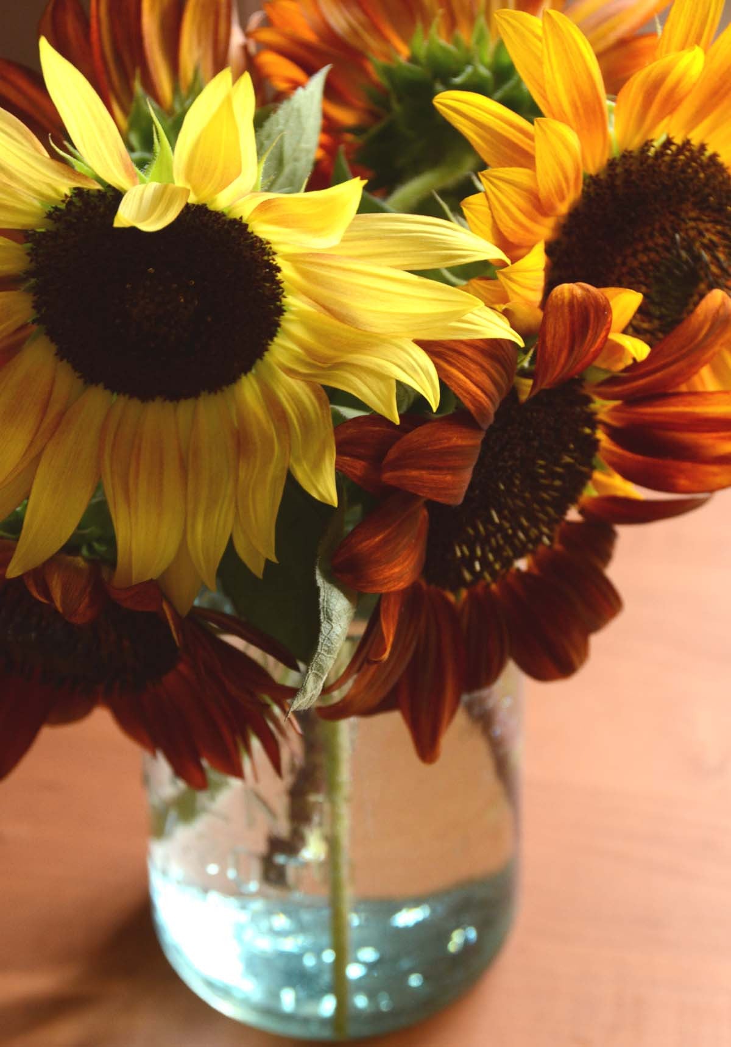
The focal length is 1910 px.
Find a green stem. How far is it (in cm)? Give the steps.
Location: (339, 858)
Endpoints: (335, 720), (342, 1038)
Apparent size = sqrt((342 - 335)^2 + (1038 - 720)^2) = 318 px
True size: about 9.0 cm
Distance from the camera = focal length * true size / apparent size = 1910 * 9.0 / 318 = 54.1 cm
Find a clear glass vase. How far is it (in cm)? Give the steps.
Location: (343, 871)
Endpoints: (167, 953), (516, 793)
Apparent size = sqrt((516 - 167)^2 + (953 - 793)^2) = 384 px
True size: about 11.4 cm
Distance from the camera = focal length * true size / apparent size = 1910 * 11.4 / 384 = 56.7 cm
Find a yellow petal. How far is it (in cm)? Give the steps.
Location: (372, 293)
Endpoints: (282, 274), (466, 312)
Apparent size = sqrt((466 - 282)^2 + (312 - 274)^2) = 188 px
True size: about 3.8 cm
Distance from the camera = focal length * true size / apparent size = 1910 * 3.8 / 188 = 38.6 cm
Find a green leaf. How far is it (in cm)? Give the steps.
Location: (330, 617)
Endpoints: (311, 707), (343, 497)
Apparent size = sqrt((343 - 311)^2 + (707 - 497)^2) = 212 px
True size: about 4.5 cm
Distance from the camera = focal length * true size / apparent size = 1910 * 4.5 / 212 = 40.5 cm
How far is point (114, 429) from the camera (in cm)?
42.7
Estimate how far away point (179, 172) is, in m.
0.379
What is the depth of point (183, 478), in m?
0.427
